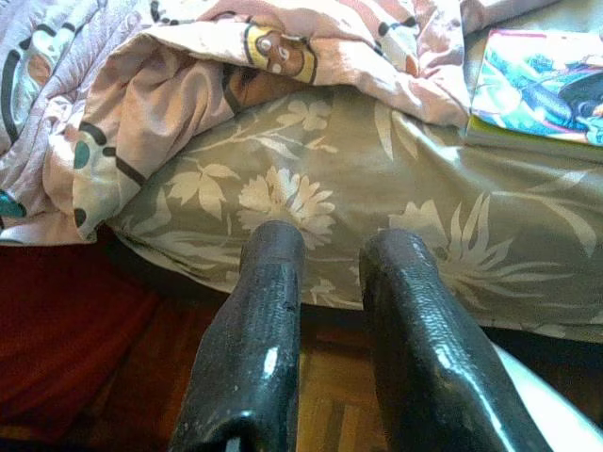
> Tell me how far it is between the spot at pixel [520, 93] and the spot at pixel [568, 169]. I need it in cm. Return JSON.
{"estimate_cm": 8.2}
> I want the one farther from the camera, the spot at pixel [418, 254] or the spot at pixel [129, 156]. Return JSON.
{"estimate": "spot at pixel [129, 156]"}
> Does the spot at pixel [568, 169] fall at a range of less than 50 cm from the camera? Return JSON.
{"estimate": true}
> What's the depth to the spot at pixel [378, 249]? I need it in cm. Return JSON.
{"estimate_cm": 8.4}
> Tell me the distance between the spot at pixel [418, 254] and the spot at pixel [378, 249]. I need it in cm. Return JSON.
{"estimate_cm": 0.9}
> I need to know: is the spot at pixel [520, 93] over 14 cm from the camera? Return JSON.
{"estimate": true}
